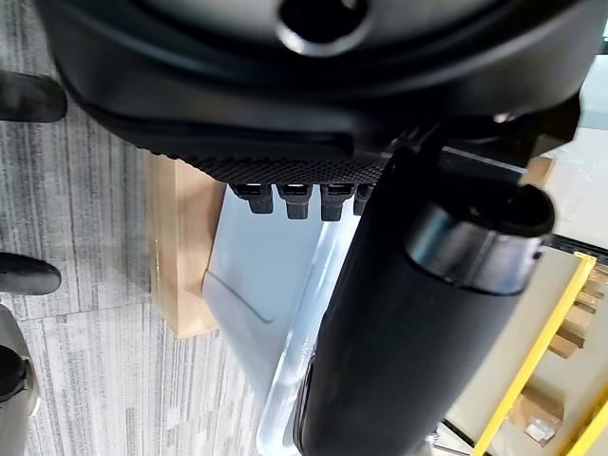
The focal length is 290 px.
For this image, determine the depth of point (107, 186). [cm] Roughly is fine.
Approximately 50 cm.
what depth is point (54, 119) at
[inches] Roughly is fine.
Approximately 17 in.
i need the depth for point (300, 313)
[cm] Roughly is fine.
Approximately 28 cm.
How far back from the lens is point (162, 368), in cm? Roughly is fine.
Approximately 70 cm.
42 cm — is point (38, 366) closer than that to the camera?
No.
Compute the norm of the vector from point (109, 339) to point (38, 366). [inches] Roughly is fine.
Approximately 5 in.
